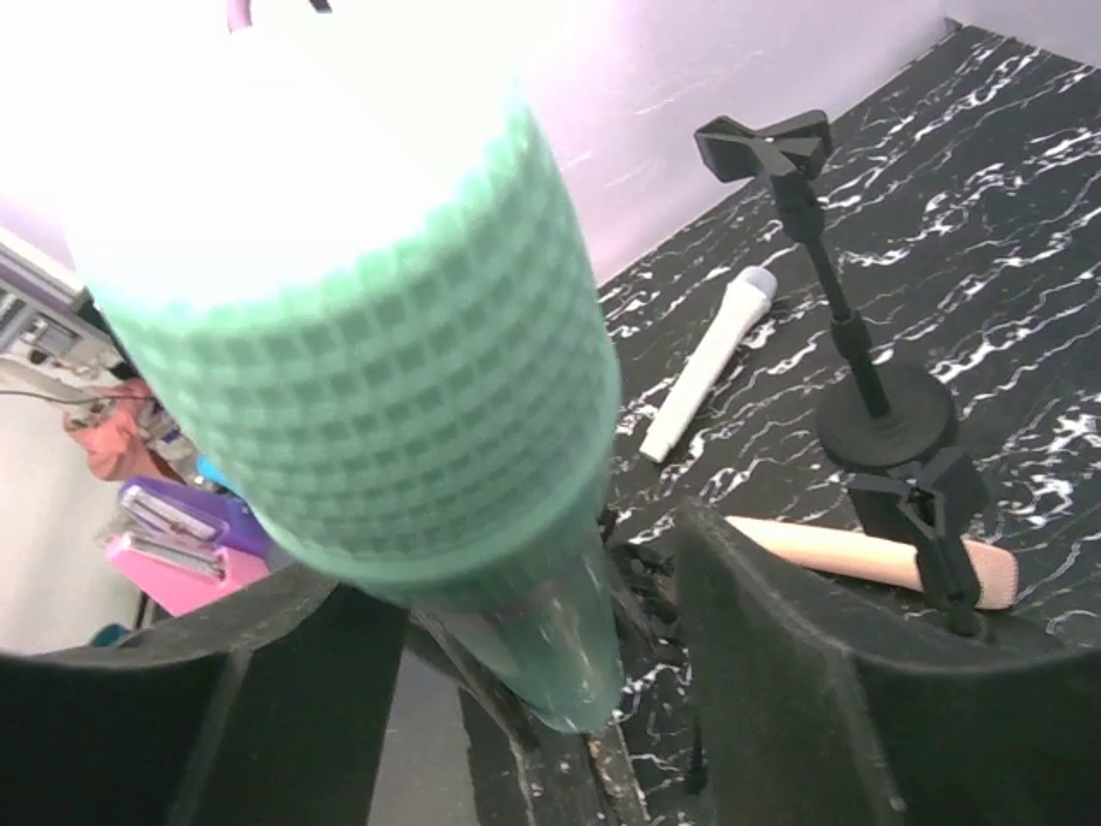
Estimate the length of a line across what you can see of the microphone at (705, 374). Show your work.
Actual size ≈ 23.1 cm
Opposite edges: (657, 461), (764, 269)
Apparent size = √((764 - 657)² + (461 - 269)²) = 220 px
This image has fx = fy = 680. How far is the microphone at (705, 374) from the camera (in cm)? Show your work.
Distance = focal length · actual size / apparent size = 680 · 23.1 / 220 = 71.4 cm
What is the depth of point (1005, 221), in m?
0.62
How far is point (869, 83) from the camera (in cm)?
86.7
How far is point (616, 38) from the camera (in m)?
0.76
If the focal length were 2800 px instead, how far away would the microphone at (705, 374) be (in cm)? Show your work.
Distance = focal length · actual size / apparent size = 2800 · 23.1 / 220 = 294.0 cm
